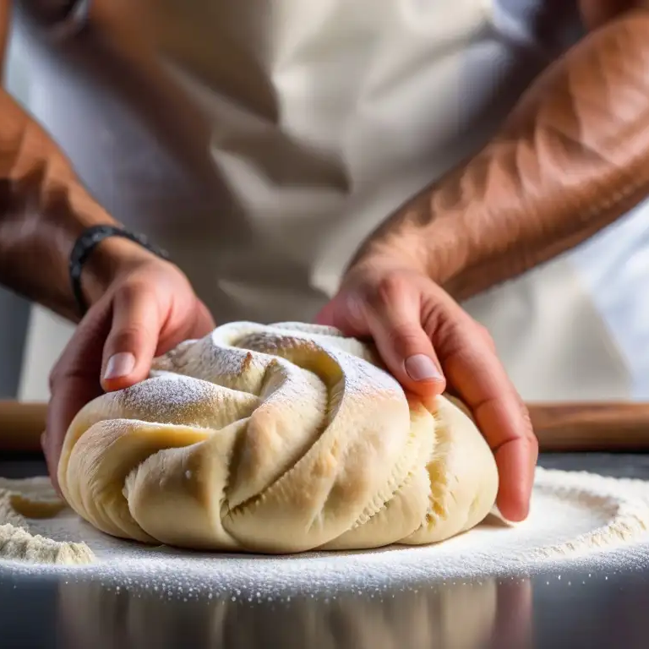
object length the braided dough at pixel (276, 449):
21.9 centimeters
farther item, the black beaded bracelet vs the braided dough at pixel (276, 449):
The black beaded bracelet
Euclidean the black beaded bracelet at pixel (90, 246)–the braided dough at pixel (276, 449):
32.0 centimeters
